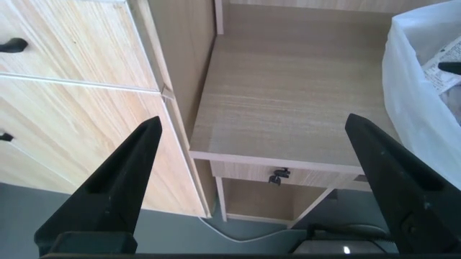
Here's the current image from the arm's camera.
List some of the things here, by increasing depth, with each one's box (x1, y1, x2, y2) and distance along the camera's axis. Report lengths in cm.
1. wooden drawer cabinet: [0, 0, 158, 90]; 26.8 cm
2. white plastic bag: [382, 1, 461, 190]; 35.2 cm
3. wooden drawer cabinet: [190, 0, 444, 227]; 48.3 cm

